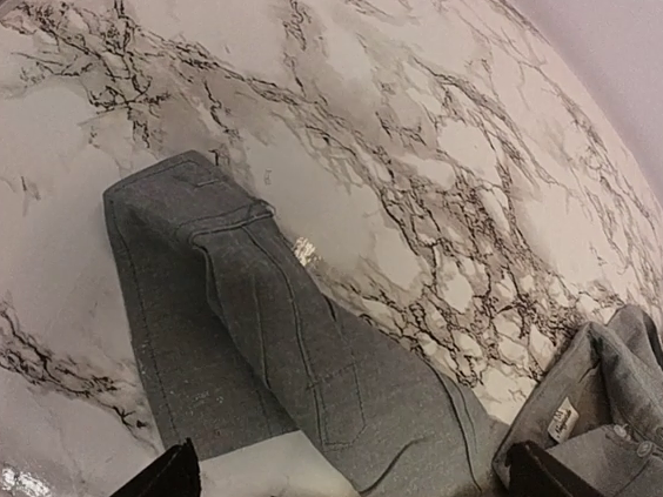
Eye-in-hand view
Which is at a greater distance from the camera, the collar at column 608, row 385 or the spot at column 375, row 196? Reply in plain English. That would be the collar at column 608, row 385.
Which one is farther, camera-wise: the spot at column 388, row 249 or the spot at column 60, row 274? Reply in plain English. Looks like the spot at column 388, row 249.
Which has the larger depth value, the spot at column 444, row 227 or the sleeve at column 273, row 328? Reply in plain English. The spot at column 444, row 227, I'd say.
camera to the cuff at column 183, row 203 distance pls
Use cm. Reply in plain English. The cuff at column 183, row 203 sits about 14.4 cm away.
